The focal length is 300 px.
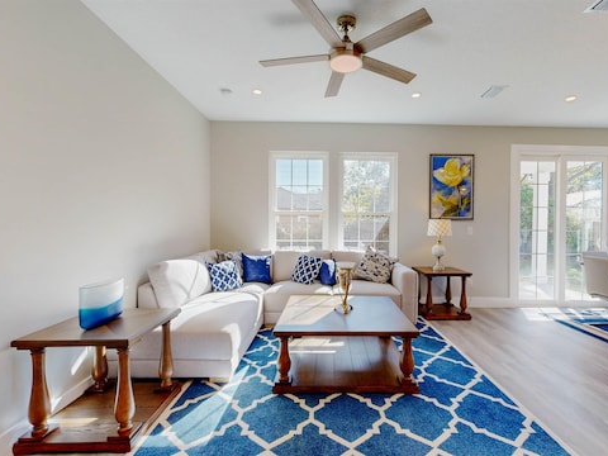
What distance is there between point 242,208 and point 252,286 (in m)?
1.41

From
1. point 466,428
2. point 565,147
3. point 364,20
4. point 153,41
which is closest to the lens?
point 466,428

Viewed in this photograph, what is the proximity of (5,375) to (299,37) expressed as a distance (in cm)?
284

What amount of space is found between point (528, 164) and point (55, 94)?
18.0 ft

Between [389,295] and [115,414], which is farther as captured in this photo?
[389,295]

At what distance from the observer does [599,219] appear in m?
4.24

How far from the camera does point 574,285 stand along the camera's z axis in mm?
4240

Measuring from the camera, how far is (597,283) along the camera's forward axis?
11.0 feet

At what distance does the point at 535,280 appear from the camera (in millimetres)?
4336

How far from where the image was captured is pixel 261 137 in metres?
4.56

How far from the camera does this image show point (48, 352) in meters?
2.06

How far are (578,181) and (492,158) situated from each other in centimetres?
137

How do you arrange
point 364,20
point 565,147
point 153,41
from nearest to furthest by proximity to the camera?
point 364,20
point 153,41
point 565,147

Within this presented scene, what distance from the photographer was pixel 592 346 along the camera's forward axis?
285 cm

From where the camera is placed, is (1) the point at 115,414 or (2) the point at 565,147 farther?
(2) the point at 565,147

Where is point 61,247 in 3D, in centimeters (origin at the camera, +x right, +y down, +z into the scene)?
(-155, 13, 211)

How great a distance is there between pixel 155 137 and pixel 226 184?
1.51m

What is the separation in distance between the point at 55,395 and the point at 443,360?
9.59ft

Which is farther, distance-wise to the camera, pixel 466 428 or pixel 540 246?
pixel 540 246

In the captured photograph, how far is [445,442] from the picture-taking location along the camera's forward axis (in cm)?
168

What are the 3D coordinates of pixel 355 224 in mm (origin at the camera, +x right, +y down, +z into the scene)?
(808, -51, 4577)

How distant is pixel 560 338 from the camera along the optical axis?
3.06 metres

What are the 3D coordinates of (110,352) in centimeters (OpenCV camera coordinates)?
(-147, 96, 249)
